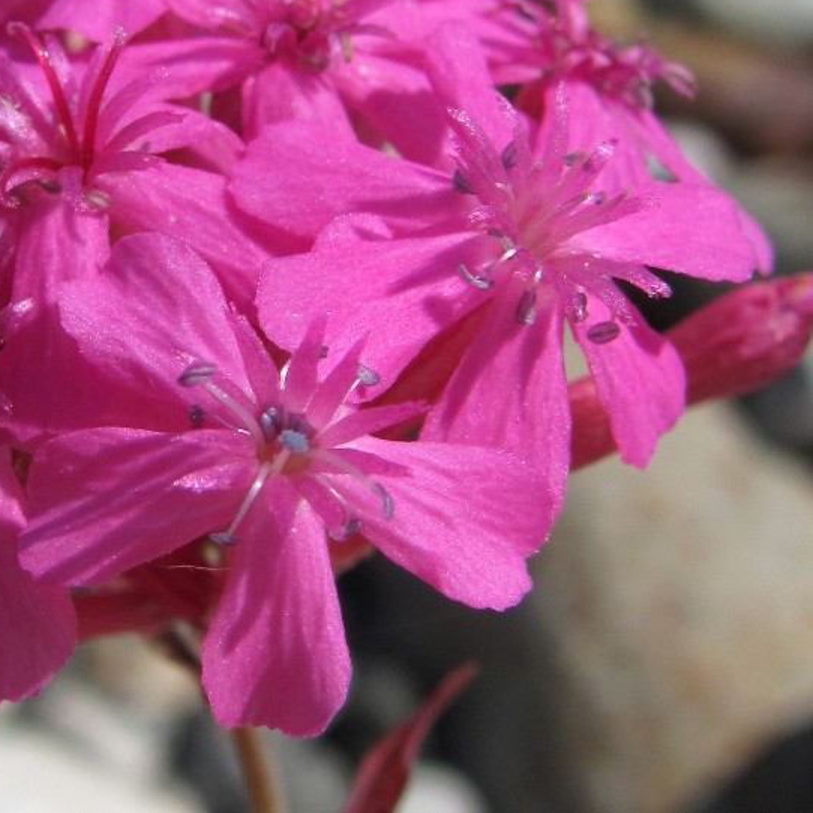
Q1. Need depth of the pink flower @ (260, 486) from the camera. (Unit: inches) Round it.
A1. 2

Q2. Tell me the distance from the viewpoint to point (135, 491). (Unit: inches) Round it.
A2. 2

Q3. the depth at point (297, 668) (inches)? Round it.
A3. 2

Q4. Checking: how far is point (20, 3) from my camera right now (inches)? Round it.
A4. 3

